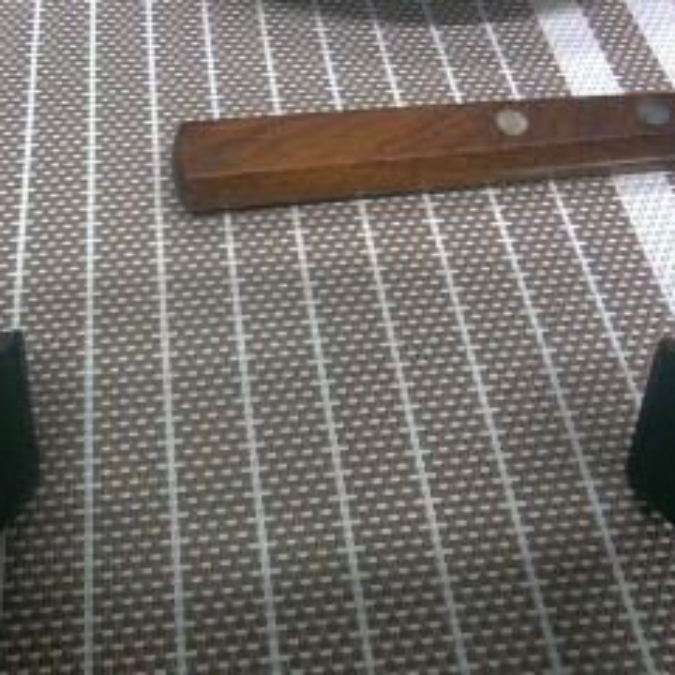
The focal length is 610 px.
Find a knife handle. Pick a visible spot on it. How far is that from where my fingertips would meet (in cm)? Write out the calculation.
Where the fingertips would meet: at (331, 372), depth: about 11.2 cm
Knife handle: at (355, 153), depth: about 11.1 cm
Ahead = object depth - fingertip depth = 11.1 - 11.2 = -0.1 cm
Right of the fingertips: about 0.4 cm
Down from the fingertips: about -4.0 cm
Straight-line distance = sqrt(ahead^2 + right^2 + down^2) = sqrt((-0.1)^2 + 0.4^2 + (-4.0)^2) = 4.0 cm
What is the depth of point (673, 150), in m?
0.117
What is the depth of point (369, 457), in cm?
9.5
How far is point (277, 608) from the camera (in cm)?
8.6
